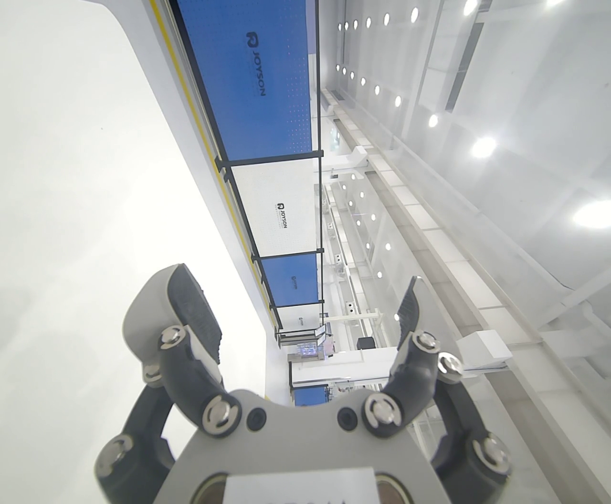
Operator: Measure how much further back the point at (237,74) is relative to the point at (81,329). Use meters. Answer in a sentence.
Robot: With the point at (81,329) set to zero depth, the point at (237,74) sits at 1.34 meters.
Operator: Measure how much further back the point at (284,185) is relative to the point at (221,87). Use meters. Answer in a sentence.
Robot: With the point at (221,87) set to zero depth, the point at (284,185) sits at 0.51 meters.
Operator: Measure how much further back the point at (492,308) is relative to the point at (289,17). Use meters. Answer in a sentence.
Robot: With the point at (289,17) set to zero depth, the point at (492,308) sits at 2.40 meters.
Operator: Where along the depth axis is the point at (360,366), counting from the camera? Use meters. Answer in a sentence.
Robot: From where the picture was taken, the point at (360,366) is about 3.56 meters away.
